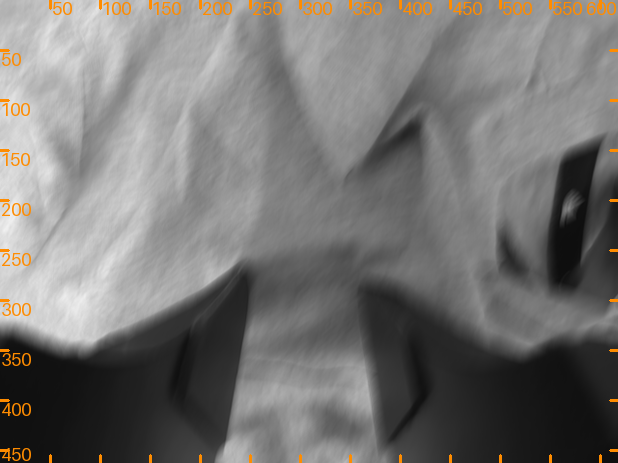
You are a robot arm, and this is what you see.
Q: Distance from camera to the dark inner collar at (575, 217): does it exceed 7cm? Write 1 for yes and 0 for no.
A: 1
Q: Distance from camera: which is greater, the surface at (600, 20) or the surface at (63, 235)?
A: the surface at (63, 235)
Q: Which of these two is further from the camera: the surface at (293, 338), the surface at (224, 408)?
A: the surface at (293, 338)
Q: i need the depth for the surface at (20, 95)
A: roughly 14.7cm
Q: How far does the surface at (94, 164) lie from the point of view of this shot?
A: roughly 15.4cm
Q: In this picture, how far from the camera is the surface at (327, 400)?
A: roughly 15.4cm
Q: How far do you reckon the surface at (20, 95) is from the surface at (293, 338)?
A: roughly 14.4cm
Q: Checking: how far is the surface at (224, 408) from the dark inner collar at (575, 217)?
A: roughly 13.0cm
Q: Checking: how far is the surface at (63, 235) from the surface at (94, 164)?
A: roughly 3.7cm
